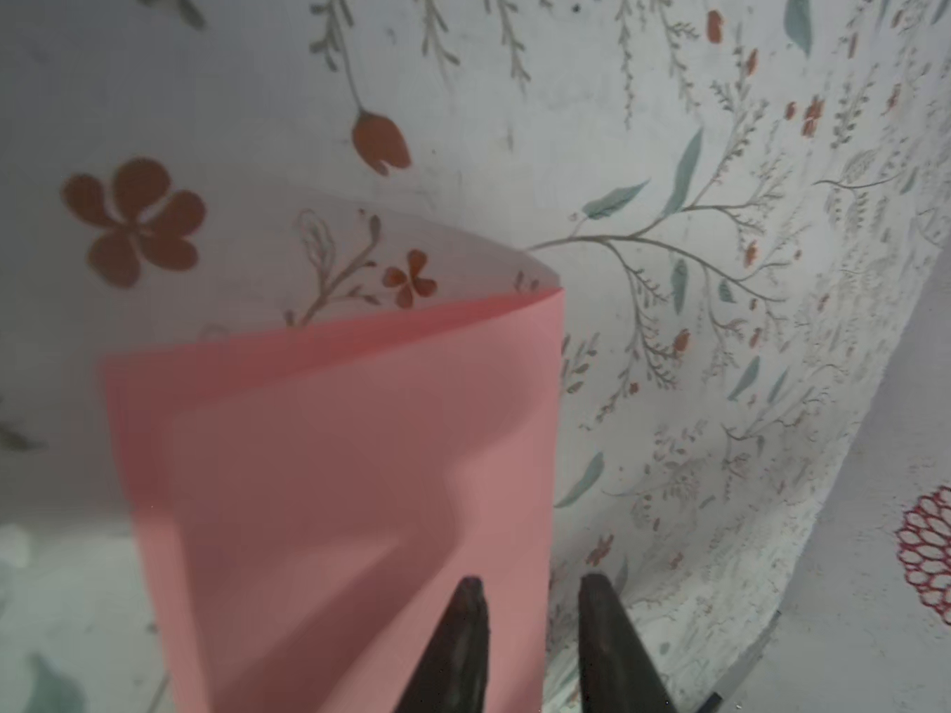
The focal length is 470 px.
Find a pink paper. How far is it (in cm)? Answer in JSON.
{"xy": [336, 458], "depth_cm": 9.7}
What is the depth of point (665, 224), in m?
0.16
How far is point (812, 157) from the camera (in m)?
0.22
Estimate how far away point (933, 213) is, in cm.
45.5
